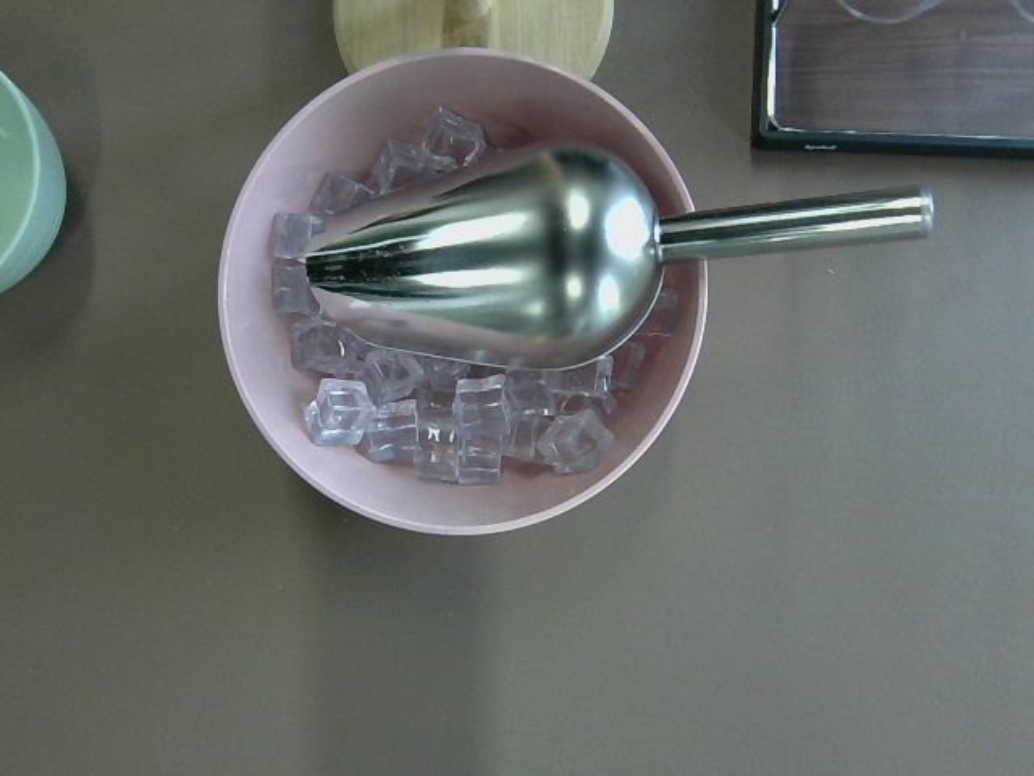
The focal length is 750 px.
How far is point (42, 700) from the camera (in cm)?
40.3
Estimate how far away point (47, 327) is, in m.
0.412
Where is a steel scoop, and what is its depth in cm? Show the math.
Pixel: (529, 265)
Edges: (588, 148), (646, 314)
Size in the image = sqrt((646 - 588)^2 + (314 - 148)^2) = 176 px
True size: about 6.9 cm
Distance = focal length * true size / size in the image = 750 * 6.9 / 176 = 29.4 cm
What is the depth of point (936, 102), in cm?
39.1
